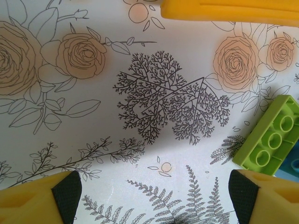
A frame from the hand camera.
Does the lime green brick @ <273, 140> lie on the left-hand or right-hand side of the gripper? Right.
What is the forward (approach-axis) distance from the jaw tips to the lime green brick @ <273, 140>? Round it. 2 inches.
